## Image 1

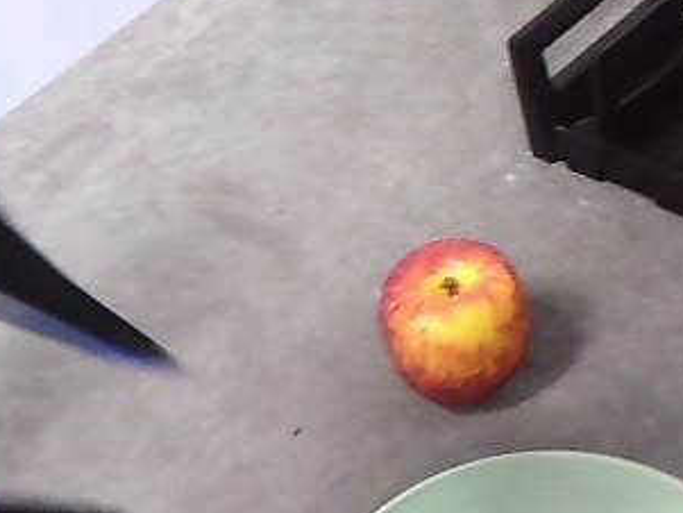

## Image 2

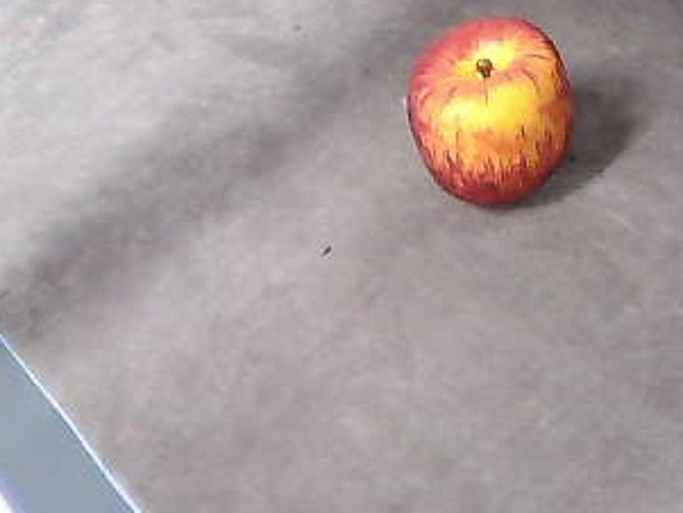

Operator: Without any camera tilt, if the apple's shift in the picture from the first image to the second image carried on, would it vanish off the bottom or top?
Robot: Top
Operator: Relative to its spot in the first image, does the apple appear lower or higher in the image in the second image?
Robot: Higher
